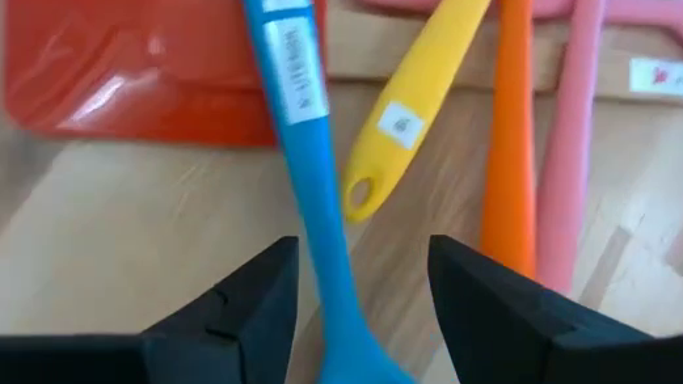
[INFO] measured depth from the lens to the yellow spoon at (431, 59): 12.3 cm
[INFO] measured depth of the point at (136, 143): 11.7 cm
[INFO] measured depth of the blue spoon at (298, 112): 11.0 cm
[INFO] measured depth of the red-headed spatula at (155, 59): 11.2 cm
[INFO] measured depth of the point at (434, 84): 12.2 cm
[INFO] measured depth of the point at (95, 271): 11.6 cm
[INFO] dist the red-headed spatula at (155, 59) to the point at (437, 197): 9.8 cm
